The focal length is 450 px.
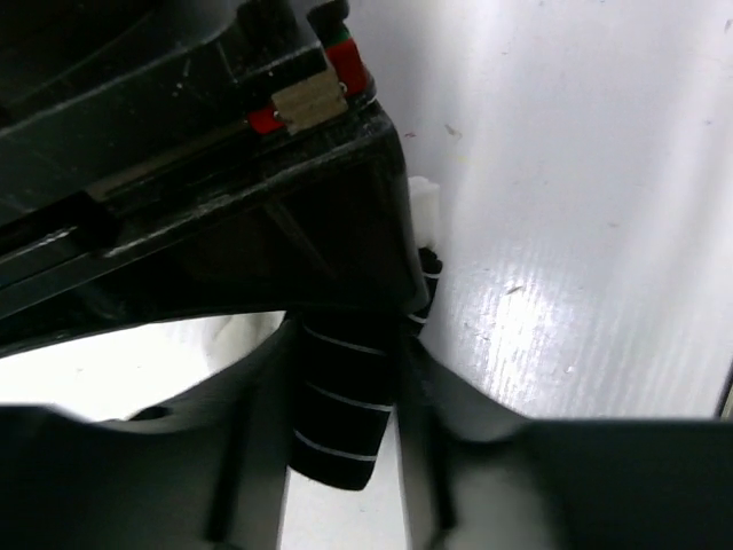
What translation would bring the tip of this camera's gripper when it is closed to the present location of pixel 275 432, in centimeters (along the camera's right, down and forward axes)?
(-1.5, 1.8, -4.7)

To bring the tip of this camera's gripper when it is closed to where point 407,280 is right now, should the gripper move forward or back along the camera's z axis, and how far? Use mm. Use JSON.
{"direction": "back", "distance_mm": 22}

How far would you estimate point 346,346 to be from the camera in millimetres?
144

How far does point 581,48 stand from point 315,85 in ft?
0.40

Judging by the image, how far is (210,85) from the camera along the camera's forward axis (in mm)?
58

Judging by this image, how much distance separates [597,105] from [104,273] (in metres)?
0.15

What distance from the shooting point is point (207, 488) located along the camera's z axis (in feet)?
0.20

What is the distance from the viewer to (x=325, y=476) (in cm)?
14.8

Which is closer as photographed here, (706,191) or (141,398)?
(706,191)

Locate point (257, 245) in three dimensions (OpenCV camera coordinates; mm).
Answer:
(-23, -7, 96)

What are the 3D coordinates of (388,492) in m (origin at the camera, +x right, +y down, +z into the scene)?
(0.009, 0.084, 0.174)

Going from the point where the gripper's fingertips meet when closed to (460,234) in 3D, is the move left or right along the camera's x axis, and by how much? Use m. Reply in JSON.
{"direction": "right", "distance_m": 0.039}

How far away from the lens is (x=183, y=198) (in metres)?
0.07

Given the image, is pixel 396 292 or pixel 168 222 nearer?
pixel 168 222

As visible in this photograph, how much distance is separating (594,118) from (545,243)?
43 millimetres

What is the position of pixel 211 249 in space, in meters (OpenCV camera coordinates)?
(-0.032, -0.006, 0.094)

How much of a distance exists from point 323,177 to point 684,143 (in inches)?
5.18

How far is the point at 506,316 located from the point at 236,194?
0.11 m

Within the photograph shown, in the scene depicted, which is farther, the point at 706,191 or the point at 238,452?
the point at 706,191

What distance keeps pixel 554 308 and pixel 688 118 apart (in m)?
0.07

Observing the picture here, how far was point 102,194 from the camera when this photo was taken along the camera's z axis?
7.0 centimetres

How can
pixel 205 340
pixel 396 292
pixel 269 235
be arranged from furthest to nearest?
pixel 205 340 > pixel 396 292 > pixel 269 235

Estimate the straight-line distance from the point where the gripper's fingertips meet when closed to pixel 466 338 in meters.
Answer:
0.04

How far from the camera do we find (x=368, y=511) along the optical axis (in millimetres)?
176

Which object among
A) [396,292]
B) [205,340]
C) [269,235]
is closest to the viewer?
[269,235]

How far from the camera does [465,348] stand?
16.2 centimetres

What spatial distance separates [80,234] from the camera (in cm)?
7.2
